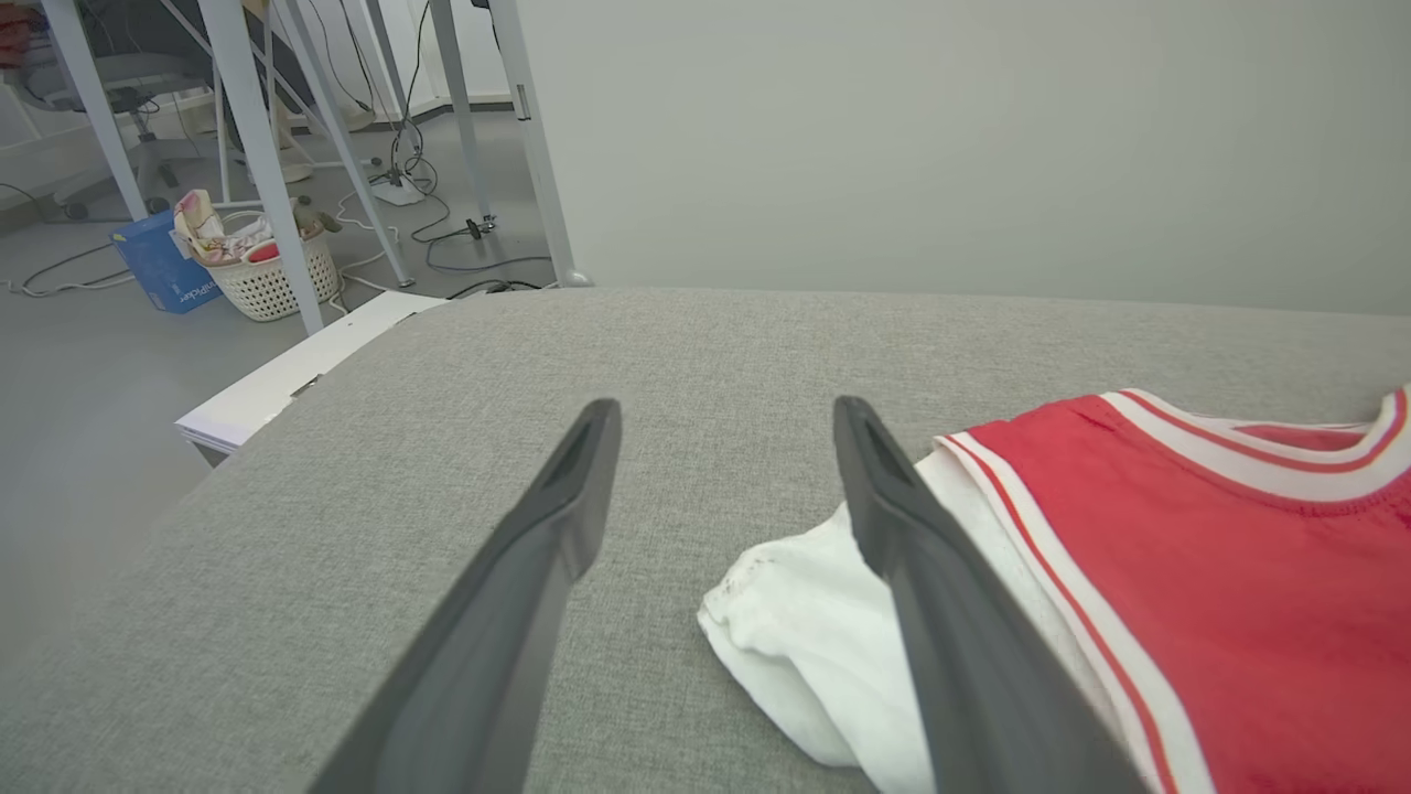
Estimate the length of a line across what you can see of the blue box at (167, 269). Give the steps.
Physical size ≈ 20.5 cm
Edges: (139, 222), (191, 309)
Size in the image = √((191 - 139)² + (309 - 222)²) = 101 px
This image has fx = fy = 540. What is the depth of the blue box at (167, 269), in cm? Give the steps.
Depth = focal length · physical size / size in the image = 540 · 20.5 / 101 = 109.6 cm
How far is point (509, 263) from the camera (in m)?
1.316
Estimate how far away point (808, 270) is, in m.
0.603
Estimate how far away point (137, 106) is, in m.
1.715
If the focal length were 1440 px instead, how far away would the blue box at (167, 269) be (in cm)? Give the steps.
Depth = focal length · physical size / size in the image = 1440 · 20.5 / 101 = 292.3 cm
